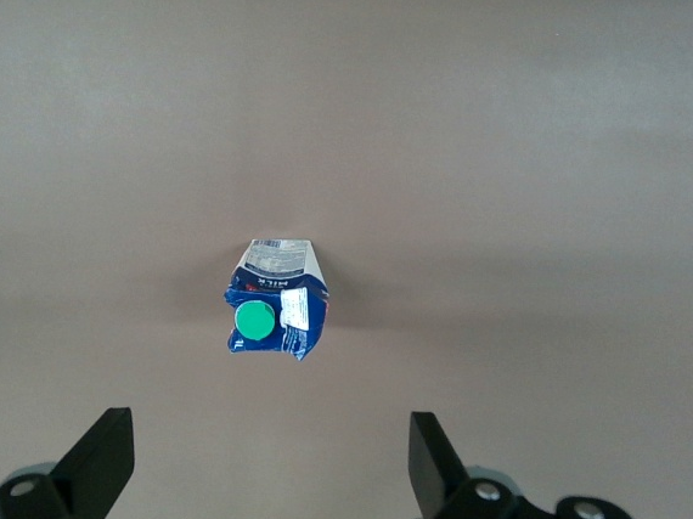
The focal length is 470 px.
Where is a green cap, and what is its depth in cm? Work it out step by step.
Pixel: (257, 320)
Edge pixels: (235, 320), (275, 320)
Apparent size = 275 - 235 = 40 px
Real size ~ 3.3 cm
Distance from the camera = focal length * real size / apparent size = 470 * 3.3 / 40 = 38.8 cm
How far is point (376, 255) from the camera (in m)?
0.574
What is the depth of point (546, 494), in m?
0.644
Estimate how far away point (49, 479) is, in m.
0.109
